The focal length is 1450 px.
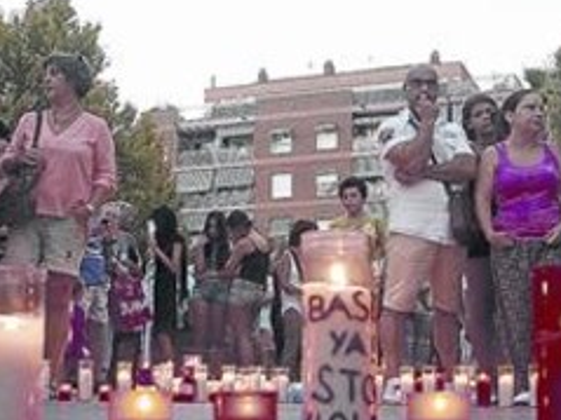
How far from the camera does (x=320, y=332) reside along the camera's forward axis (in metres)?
2.36

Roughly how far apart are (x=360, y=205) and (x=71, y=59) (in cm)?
339

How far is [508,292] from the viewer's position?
6.52m

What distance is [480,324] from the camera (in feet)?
22.9

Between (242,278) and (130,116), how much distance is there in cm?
2532

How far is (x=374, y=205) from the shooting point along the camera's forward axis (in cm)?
7272

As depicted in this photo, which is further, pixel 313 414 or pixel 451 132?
pixel 451 132

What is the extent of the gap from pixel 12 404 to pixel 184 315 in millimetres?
9213

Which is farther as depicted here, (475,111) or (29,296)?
(475,111)

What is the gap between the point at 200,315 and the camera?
11.2 m

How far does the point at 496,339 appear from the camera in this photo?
7035 mm

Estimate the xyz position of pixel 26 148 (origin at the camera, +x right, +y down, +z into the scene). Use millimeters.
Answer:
(-1200, -289, 6807)

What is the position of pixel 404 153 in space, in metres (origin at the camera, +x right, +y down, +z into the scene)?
(0.59, -0.27, 6.87)

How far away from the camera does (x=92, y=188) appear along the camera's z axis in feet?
22.5

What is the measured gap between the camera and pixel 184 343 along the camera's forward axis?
1152 centimetres

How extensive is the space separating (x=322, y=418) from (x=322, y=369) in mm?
85

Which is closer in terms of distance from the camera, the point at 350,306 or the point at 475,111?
the point at 350,306

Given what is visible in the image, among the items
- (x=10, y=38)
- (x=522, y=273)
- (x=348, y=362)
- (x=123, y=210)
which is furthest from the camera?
(x=10, y=38)

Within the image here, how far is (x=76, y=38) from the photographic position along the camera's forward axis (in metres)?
33.3

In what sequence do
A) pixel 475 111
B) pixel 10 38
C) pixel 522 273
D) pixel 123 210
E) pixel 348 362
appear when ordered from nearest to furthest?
pixel 348 362 → pixel 522 273 → pixel 475 111 → pixel 123 210 → pixel 10 38

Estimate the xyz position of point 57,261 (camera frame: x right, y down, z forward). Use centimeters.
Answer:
(-105, 24, 675)

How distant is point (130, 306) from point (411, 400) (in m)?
8.89

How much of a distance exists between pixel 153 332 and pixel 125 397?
8.91 m
